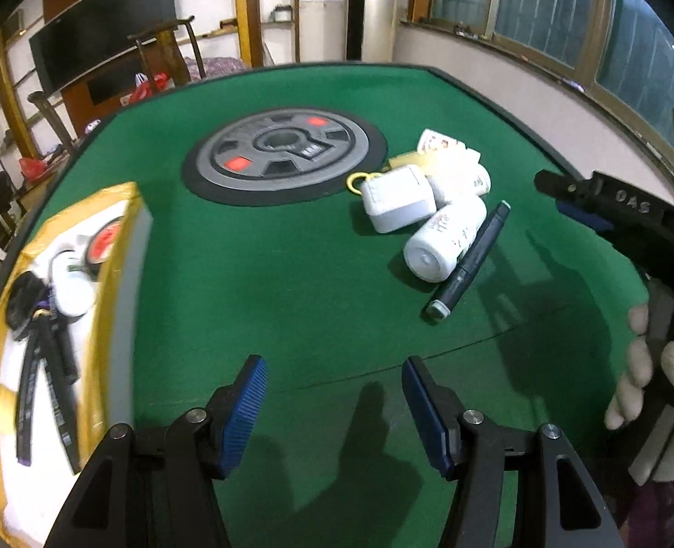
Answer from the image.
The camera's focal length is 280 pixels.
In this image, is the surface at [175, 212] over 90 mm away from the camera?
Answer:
yes
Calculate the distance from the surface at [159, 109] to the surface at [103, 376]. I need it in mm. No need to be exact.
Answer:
537
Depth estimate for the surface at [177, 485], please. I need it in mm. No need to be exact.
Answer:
44
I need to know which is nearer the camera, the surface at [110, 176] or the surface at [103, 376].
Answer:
surface at [103, 376]
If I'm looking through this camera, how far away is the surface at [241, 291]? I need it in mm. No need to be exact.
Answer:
172
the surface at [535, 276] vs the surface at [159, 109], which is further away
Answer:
surface at [159, 109]
